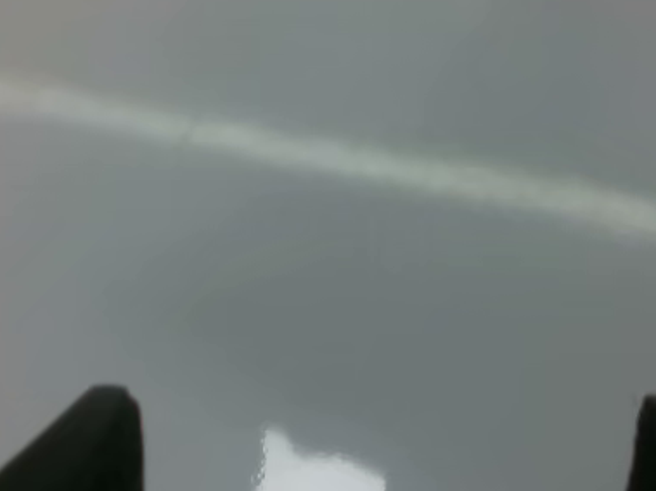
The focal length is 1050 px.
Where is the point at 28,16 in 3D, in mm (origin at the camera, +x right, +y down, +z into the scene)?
(-70, -54, 246)

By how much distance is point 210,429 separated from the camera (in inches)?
9.73

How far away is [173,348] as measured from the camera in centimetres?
24.7

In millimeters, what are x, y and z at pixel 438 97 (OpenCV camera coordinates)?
(25, -34, 238)

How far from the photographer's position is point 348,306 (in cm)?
24.3

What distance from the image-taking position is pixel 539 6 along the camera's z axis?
236 millimetres

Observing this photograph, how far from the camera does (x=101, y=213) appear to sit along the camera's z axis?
24.6 cm

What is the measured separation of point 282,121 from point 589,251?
7.5cm

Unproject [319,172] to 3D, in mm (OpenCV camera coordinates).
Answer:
(-2, -17, 242)

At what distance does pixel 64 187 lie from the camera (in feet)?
0.81

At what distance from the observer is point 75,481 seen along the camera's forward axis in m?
0.09

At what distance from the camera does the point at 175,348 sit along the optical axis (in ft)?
0.81

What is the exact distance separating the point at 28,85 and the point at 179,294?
60 mm

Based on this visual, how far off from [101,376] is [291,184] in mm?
63

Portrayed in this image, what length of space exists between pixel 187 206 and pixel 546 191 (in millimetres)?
82

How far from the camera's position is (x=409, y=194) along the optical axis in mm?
240

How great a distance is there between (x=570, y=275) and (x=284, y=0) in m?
0.09

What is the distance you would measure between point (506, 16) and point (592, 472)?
0.343ft
